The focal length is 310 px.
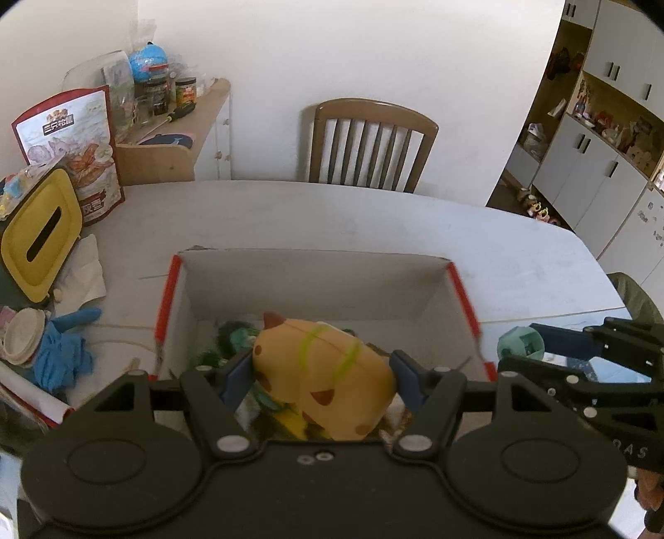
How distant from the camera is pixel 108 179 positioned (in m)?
0.400

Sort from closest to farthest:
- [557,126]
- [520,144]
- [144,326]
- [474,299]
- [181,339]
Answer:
[181,339], [144,326], [474,299], [557,126], [520,144]

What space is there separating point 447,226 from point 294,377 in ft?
1.634

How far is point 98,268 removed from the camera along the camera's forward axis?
0.351 meters

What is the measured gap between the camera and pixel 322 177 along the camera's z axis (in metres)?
1.136

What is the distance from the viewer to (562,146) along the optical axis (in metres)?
1.832

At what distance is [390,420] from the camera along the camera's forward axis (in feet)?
0.840

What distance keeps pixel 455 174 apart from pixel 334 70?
73.9 centimetres

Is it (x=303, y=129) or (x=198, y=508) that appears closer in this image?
(x=198, y=508)

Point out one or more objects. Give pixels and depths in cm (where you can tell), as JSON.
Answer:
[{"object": "wooden chair", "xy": [371, 145], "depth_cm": 107.8}, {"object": "teal toy", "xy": [521, 341], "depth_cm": 15.8}, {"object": "white table", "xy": [374, 224], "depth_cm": 50.7}, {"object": "yellow-faced tissue holder", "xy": [39, 231]}, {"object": "open red-edged cardboard box", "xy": [315, 281], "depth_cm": 31.3}, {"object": "yellow animal toy", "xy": [321, 377], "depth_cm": 12.4}]

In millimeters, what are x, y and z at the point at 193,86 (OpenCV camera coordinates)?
(-381, -564, 699)

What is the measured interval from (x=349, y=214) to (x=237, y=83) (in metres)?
0.781

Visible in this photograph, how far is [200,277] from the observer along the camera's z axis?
28.7cm

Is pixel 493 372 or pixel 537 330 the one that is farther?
pixel 493 372

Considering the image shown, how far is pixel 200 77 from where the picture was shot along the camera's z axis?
737 mm

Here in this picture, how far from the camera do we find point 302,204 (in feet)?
1.679

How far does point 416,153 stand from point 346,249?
33.20 inches

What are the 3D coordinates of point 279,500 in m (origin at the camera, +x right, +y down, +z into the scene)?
(-0.008, 0.039, 0.045)
